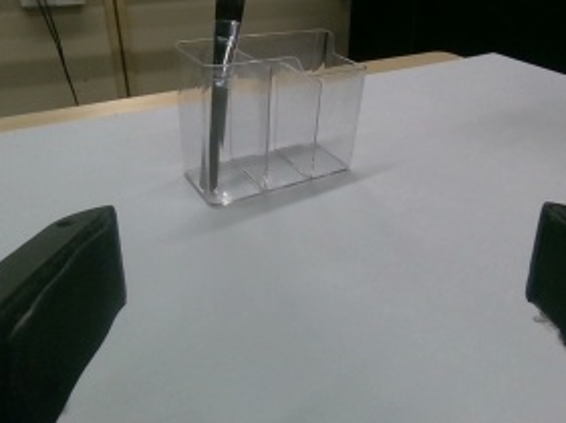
Tell me the distance from the viewpoint to the organizer. Answer in m.
roughly 0.304 metres

In the real world, how wide is the organizer, in m?
roughly 0.131 metres

